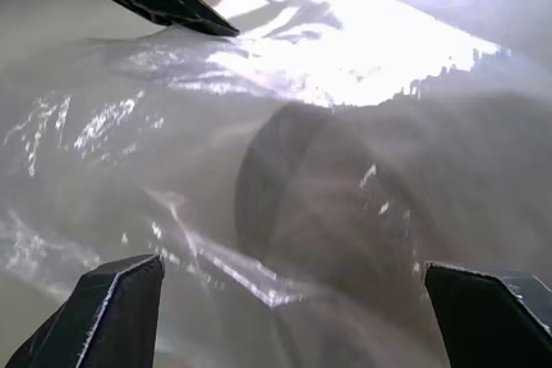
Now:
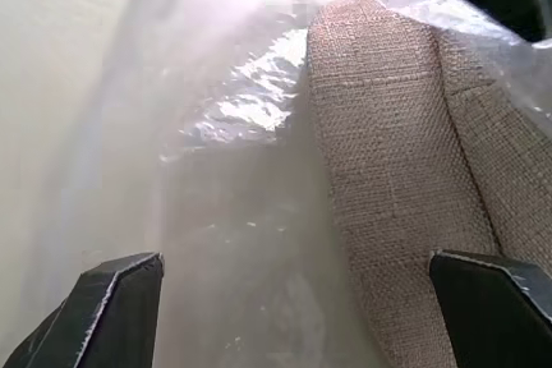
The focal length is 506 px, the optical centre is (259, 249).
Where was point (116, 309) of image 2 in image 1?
on the gripper
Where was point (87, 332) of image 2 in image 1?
on the gripper
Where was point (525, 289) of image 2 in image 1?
on the gripper
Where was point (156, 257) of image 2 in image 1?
on the gripper
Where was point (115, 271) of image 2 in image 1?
on the gripper
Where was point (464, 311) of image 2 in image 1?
on the gripper
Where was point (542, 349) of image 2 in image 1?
on the gripper
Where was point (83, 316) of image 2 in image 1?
on the gripper
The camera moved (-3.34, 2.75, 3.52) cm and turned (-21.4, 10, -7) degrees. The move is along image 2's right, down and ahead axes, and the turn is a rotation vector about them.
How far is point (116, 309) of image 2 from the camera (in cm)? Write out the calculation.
Match in image 1: it moves with the camera, so can't triangulate
Depth: about 7.2 cm
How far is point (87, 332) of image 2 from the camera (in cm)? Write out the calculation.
Match in image 1: it moves with the camera, so can't triangulate
Depth: about 6.5 cm
